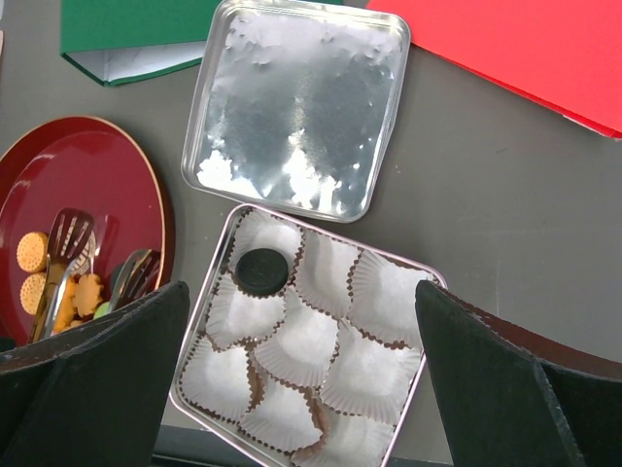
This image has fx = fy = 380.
(1) To get the orange flower cookie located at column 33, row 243 centred in the shot as soon as possible, should the camera turn right or left?
Solution: left
(2) Which side of the orange flower cookie would you tap to send it away from the middle of the picture, left or right?
Solution: right
(3) A card covers exactly one half of the image, left or right. Which half must it be if the part of the red plate located at column 81, row 162 is showing?
Solution: right
